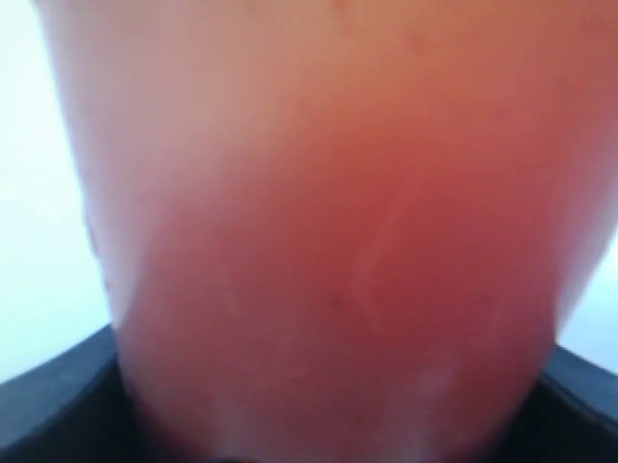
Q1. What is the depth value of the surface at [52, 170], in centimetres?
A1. 19.5 cm

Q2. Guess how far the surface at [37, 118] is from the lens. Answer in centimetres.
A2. 21.4 cm

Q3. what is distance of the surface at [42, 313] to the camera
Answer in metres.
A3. 0.157 m

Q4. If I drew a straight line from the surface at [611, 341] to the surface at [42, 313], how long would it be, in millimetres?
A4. 182 mm

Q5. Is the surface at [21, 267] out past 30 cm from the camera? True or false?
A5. False

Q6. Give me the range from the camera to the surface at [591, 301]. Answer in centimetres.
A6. 15.9 cm

